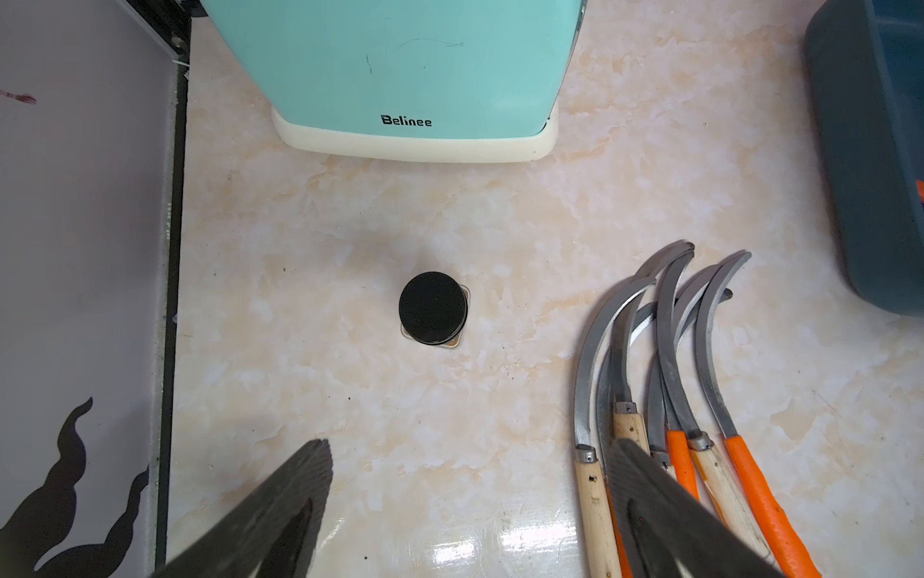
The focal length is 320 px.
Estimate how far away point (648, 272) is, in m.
0.31
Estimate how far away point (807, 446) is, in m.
0.29
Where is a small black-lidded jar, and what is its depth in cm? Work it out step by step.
Pixel: (432, 307)
Endpoints: (422, 343), (444, 273)
Size in pixels = sqrt((444 - 422)^2 + (343 - 273)^2) = 73 px
Actual size: about 4.2 cm
Depth = focal length * actual size / size in pixels = 320 * 4.2 / 73 = 18.4 cm
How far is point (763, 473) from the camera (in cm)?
28.1
